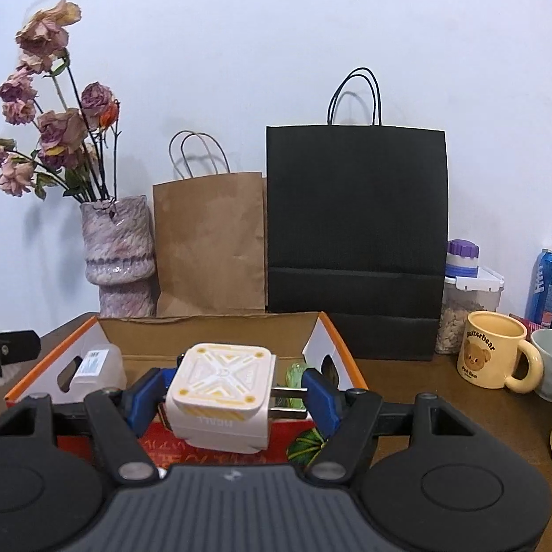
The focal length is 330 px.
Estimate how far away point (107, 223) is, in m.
0.508
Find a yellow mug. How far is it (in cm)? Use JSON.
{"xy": [495, 354], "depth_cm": 31.0}
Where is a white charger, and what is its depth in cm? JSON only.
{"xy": [220, 391], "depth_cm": 11.8}
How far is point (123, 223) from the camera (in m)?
0.518
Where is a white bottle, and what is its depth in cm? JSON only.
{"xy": [97, 367], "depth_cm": 32.2}
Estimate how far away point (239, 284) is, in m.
0.519
